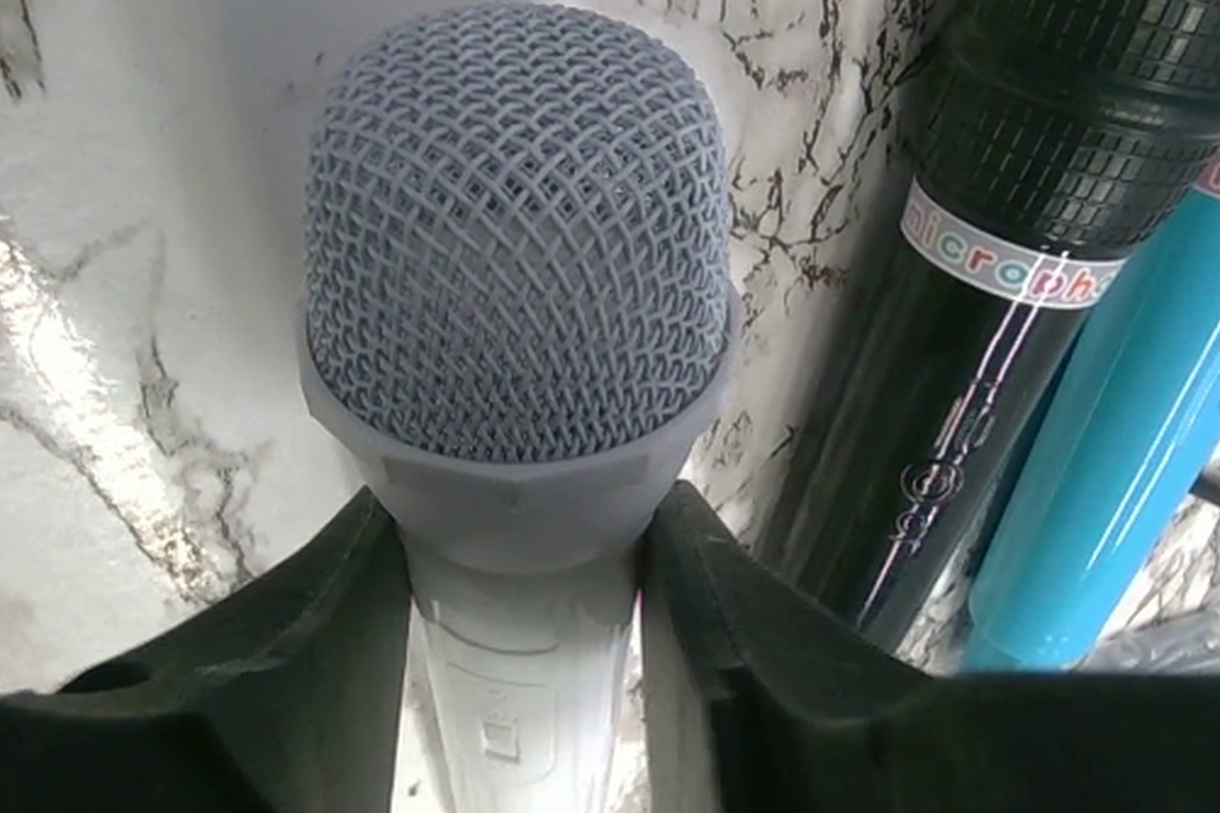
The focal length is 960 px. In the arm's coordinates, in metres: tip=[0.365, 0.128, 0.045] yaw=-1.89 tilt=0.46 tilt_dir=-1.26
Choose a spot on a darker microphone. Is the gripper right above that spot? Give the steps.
Darker microphone: pixel (1118, 25)
Spot straight below the gripper: (540, 499)
Offset right in the image ≈ 0.082 m
Offset up in the image ≈ 0.067 m
Image right, in the arm's axes = (cos(yaw), sin(yaw)) = (cos(-1.89), sin(-1.89)) = (-0.314, -0.949)
Image up, in the arm's axes = (-sin(yaw), cos(yaw)) = (0.949, -0.314)
Move = offset right × image right + offset up × image up = 0.082 × (-0.314, -0.949) + 0.067 × (0.949, -0.314) = (0.038, -0.099) m
Goal = tip + move = (0.365, 0.128) + (0.038, -0.099) = (0.403, 0.029) m
Length of the move = √(0.038² + (-0.099)²) = 0.106 m
Lined up (within 0.02 m)? 0.106 ≥ 0.02, so no
